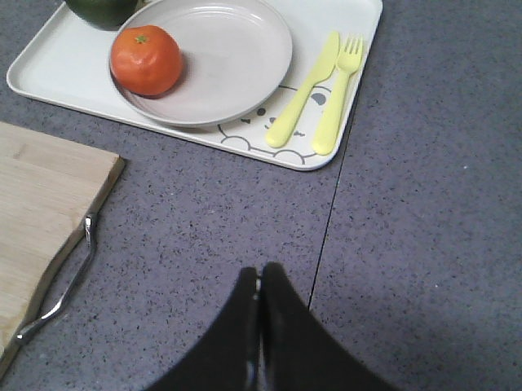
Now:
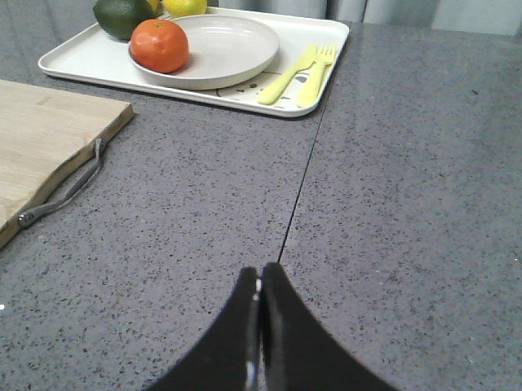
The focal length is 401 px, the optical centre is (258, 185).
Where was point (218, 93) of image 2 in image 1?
[220, 128]
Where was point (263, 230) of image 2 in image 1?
hidden
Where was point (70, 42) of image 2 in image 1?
[41, 36]
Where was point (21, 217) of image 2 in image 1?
[19, 338]
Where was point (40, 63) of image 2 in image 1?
[8, 80]
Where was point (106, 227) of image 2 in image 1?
[107, 343]
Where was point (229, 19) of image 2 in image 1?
out of view
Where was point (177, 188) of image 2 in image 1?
[178, 284]
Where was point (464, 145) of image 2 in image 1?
[506, 215]
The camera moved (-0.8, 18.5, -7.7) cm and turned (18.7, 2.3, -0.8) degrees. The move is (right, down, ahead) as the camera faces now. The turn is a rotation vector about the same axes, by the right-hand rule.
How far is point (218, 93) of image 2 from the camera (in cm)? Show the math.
Match in image 1: (220, 128)
Lens distortion: small
Without the rotation = (220, 128) rotated by (-18.7, -2.3, 0.8) degrees = (203, 260)
Parallax in y = 260 - 93 = 167 px
Pixels from centre = 260 - 185 = 75 px
Depth = (focal length * move down - pixels from centre * move ahead) / parallax = (401 * 18.5 - 75 * (-7.7)) / 167 = (7418.5 - (-577.5)) / 167 = 7996 / 167 = 47.9 cm
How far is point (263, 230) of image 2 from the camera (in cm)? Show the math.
Match in image 1: hidden, so can't triangulate
Estimated depth: about 33.2 cm
